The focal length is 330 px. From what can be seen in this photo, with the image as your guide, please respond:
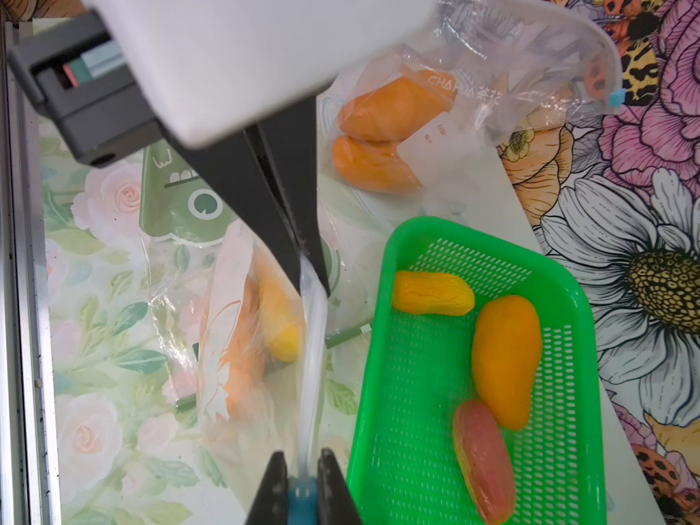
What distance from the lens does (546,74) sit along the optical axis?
36.8cm

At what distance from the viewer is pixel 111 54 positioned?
0.256 feet

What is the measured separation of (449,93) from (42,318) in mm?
502

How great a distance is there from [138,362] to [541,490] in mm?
469

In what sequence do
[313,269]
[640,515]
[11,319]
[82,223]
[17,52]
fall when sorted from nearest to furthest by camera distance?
[17,52] < [313,269] < [11,319] < [82,223] < [640,515]

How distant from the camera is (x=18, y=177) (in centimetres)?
34.9

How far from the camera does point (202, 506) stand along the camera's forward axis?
30.9 cm

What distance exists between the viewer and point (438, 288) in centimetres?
43.1

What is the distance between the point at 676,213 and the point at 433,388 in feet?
1.09

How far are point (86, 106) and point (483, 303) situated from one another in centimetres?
49.8

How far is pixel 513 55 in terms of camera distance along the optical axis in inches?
13.68

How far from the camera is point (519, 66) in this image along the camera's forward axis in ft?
1.17

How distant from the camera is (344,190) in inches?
19.27

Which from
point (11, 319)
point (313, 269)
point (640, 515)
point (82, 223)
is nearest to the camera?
point (313, 269)

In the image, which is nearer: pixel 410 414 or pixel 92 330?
pixel 92 330

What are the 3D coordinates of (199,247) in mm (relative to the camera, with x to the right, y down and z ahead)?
(-194, -18, 392)

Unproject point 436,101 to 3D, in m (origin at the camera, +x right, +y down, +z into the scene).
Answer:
(0.093, -0.169, 0.397)

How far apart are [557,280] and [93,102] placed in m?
0.48

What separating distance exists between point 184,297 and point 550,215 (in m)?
0.55

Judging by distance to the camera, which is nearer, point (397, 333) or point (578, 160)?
point (397, 333)

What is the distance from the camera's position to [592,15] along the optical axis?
47.3cm

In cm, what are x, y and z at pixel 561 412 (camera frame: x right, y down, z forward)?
(23.3, 15.9, 40.2)

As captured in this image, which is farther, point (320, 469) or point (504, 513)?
point (504, 513)
